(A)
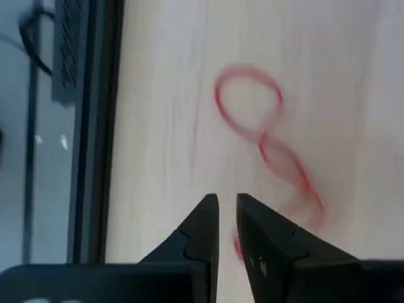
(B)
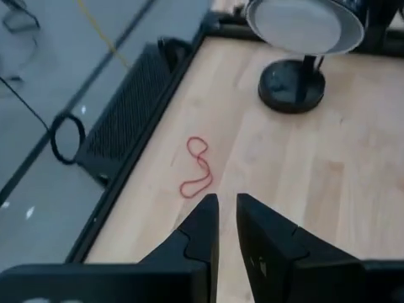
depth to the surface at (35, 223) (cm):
138
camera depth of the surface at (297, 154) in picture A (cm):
15
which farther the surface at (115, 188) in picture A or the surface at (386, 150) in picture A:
surface at (115, 188) in picture A
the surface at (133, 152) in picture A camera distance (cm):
19
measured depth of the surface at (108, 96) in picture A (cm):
19
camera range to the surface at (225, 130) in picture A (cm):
17
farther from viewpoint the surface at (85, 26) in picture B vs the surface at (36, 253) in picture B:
surface at (85, 26) in picture B
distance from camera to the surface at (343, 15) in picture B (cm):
27
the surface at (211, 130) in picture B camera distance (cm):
52
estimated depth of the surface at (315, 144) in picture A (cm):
15
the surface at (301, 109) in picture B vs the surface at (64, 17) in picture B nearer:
surface at (301, 109) in picture B
